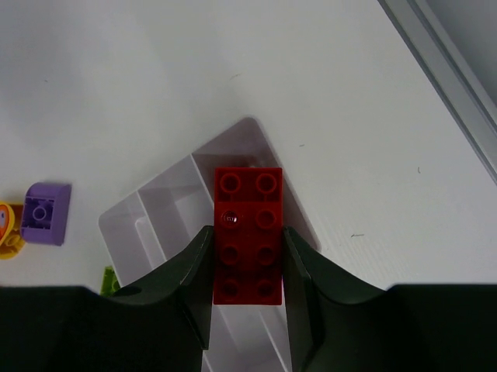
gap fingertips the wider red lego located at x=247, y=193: 22 millimeters
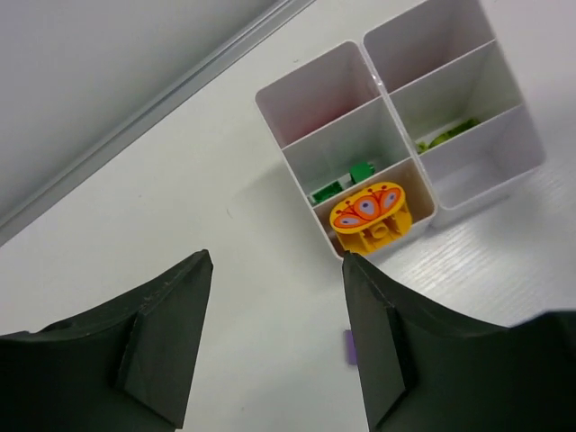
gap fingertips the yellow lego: 143 millimeters
